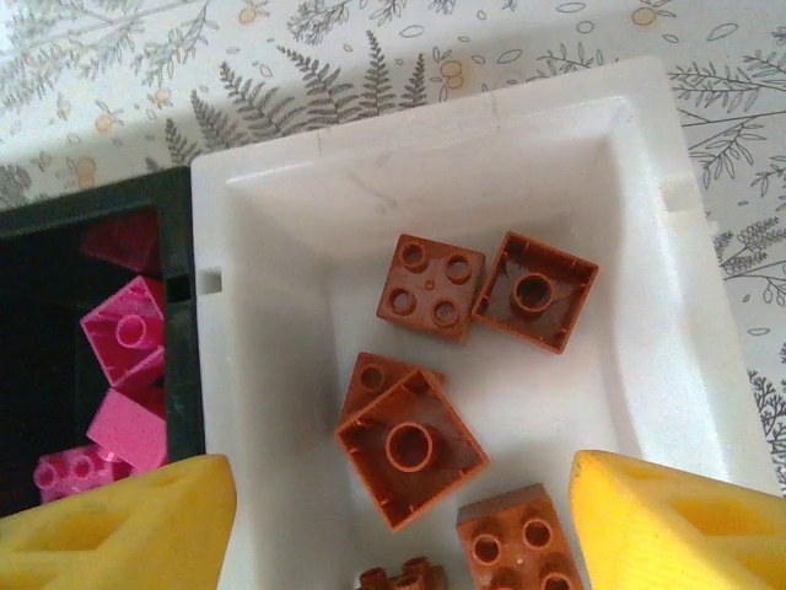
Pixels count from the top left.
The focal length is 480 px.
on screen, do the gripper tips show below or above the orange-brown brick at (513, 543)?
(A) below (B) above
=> B
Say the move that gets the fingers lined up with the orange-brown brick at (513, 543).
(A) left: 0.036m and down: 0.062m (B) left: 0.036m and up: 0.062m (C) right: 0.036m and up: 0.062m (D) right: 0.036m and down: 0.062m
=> D
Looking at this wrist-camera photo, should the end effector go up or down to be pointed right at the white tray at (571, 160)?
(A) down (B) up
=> B
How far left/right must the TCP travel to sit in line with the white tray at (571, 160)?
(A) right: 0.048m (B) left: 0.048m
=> A
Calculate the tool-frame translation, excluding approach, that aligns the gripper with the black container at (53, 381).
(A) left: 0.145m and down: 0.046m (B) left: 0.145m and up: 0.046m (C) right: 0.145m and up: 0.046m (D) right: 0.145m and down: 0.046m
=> A
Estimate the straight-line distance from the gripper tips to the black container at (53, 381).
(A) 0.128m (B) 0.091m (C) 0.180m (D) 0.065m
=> C
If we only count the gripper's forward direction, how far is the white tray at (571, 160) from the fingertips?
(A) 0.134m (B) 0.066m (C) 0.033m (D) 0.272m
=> B
